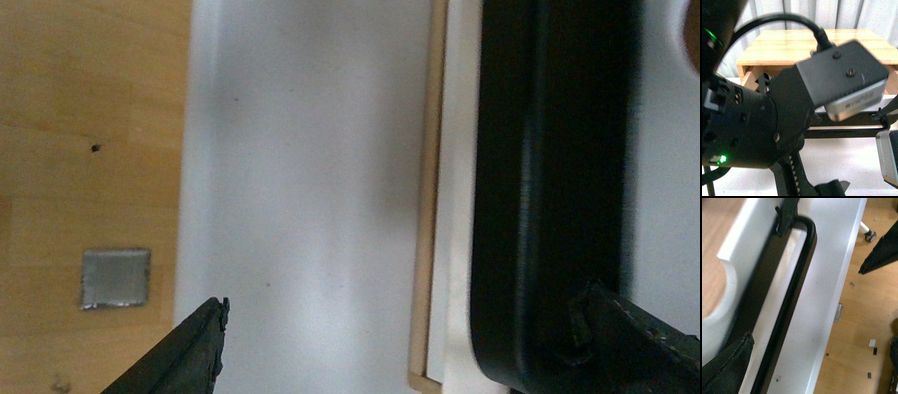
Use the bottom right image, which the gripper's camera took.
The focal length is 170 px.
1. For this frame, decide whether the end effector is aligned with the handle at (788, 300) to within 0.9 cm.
No
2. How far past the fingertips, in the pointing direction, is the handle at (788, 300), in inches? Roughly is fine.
1 in
